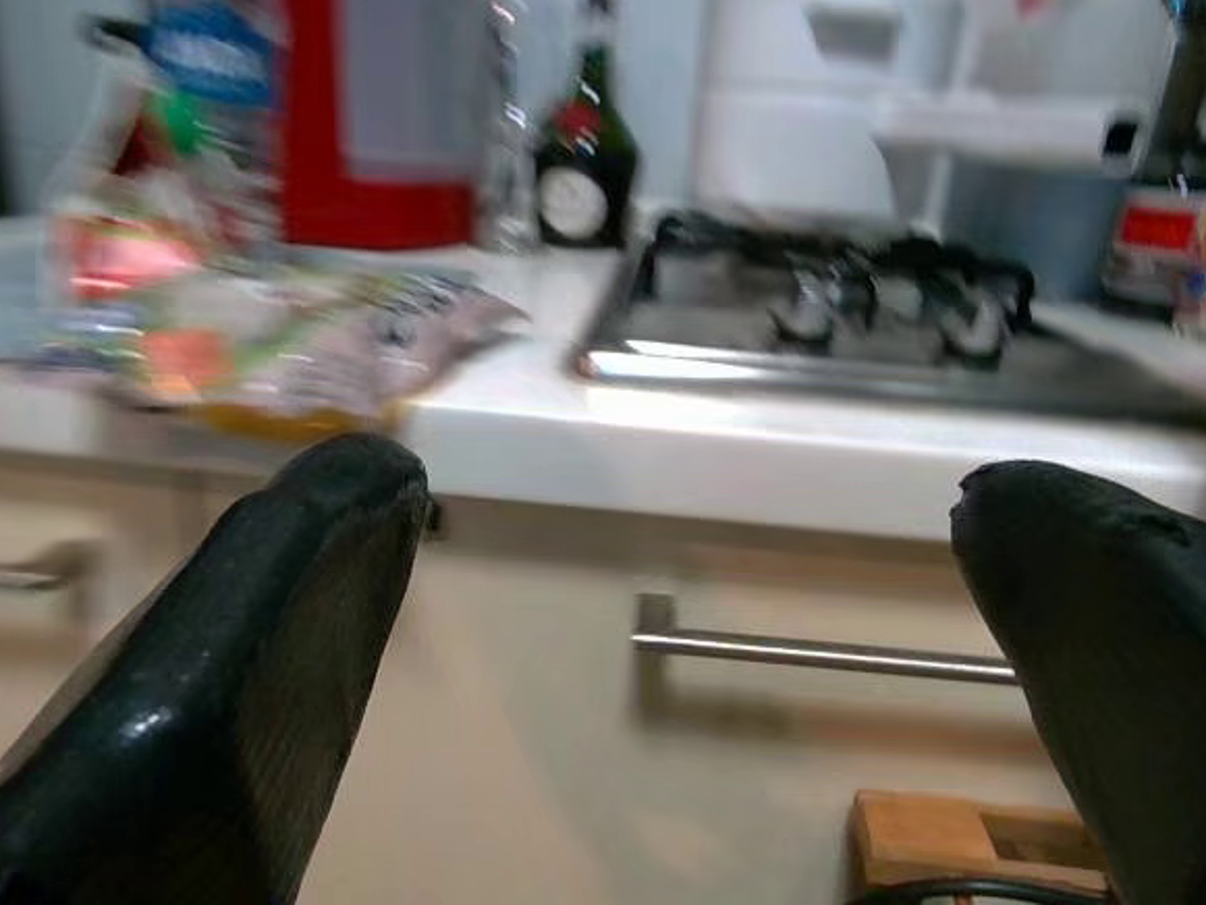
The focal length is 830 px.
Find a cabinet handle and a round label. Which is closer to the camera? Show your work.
Cabinet handle: at (659, 634), depth ≈ 33.0 cm
Round label: at (576, 204), depth ≈ 70.6 cm
Depths: 33.0 < 70.6
Answer: cabinet handle
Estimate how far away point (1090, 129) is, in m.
0.45
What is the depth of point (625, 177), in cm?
71.7
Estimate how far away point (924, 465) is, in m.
0.31
